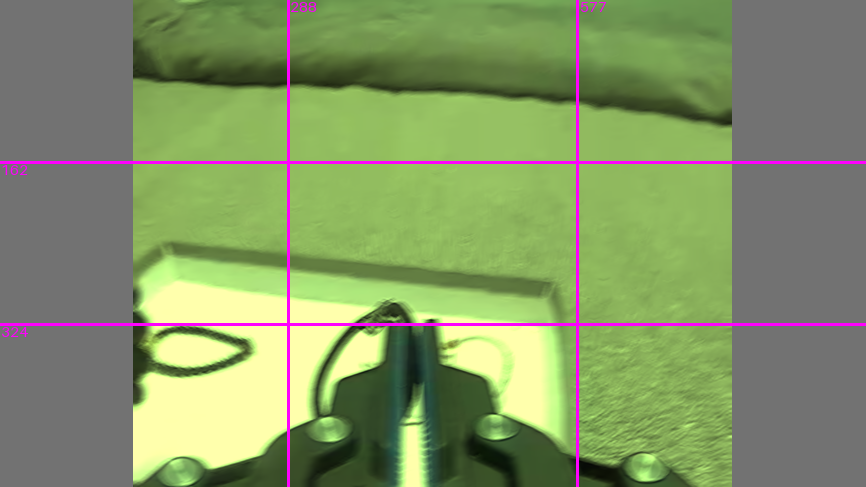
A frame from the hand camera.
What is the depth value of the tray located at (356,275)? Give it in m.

0.309 m, roughly.

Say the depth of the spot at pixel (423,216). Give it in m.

0.432 m or so.

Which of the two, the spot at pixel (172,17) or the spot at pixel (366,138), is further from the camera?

The spot at pixel (172,17), by depth.

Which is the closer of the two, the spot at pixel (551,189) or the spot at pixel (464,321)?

The spot at pixel (464,321).

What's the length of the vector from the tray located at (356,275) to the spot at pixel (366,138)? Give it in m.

It comes to 0.337 m.

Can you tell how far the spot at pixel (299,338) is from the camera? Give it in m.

Roughly 0.290 m.

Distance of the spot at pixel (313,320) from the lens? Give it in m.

Close to 0.305 m.

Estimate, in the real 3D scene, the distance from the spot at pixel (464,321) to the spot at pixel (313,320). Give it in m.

That's roughly 0.100 m.

